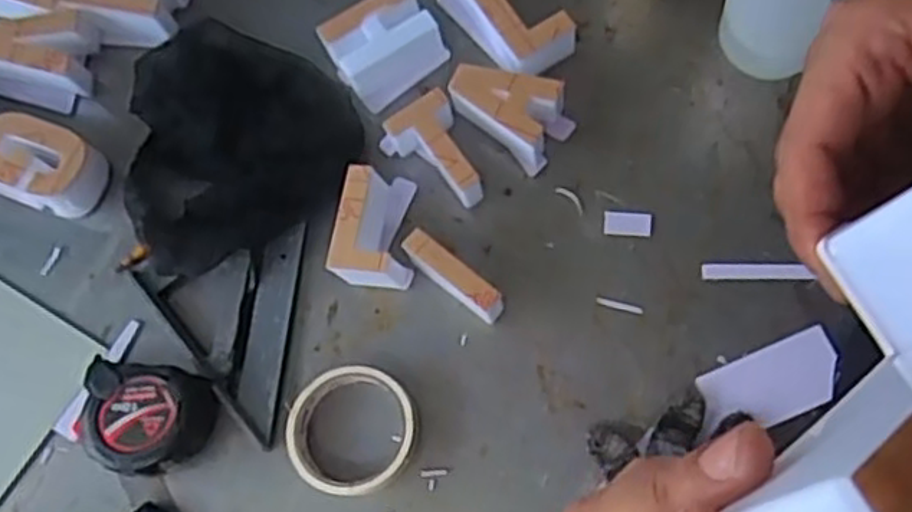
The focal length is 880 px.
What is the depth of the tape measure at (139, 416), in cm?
63.0
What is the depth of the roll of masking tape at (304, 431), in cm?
63.0
